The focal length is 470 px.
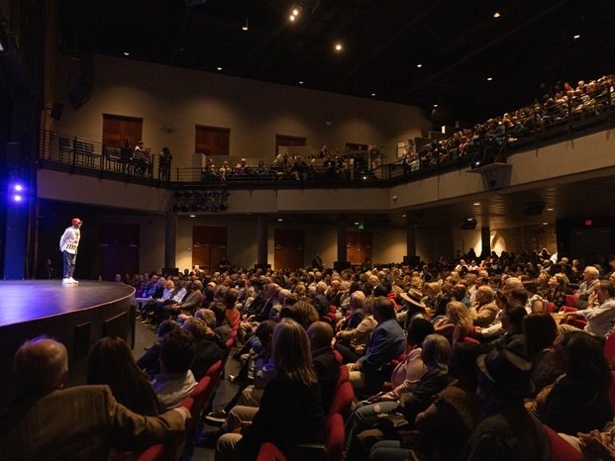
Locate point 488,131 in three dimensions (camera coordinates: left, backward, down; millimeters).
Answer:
(-4695, -12176, -2582)

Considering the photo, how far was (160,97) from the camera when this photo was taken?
18011mm

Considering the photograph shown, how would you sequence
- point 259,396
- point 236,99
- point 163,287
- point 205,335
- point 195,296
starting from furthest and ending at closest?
point 236,99 → point 163,287 → point 195,296 → point 205,335 → point 259,396

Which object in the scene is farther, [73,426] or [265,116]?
[265,116]

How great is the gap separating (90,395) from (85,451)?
0.63ft

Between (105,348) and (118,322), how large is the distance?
3.09 metres

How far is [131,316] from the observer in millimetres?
6703

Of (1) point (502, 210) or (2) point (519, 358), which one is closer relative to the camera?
(2) point (519, 358)

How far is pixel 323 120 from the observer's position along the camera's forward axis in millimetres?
20706

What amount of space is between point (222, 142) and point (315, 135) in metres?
4.16

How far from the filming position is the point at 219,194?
1635cm

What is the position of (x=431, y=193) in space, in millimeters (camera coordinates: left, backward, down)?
(-3712, -14063, -1116)

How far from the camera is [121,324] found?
5282 mm

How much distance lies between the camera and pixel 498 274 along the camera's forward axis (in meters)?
10.6

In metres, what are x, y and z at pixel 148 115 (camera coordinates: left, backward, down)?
(6.12, -17.74, -4.43)

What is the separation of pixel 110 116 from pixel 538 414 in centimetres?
1764

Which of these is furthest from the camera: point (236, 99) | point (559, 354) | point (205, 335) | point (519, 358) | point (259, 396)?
point (236, 99)

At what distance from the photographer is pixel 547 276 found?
24.4 ft

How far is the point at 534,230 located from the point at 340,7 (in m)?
13.8

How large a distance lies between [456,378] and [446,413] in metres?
0.21

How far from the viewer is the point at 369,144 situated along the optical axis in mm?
21171

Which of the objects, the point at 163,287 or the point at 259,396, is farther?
the point at 163,287

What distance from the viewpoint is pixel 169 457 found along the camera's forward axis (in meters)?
2.05
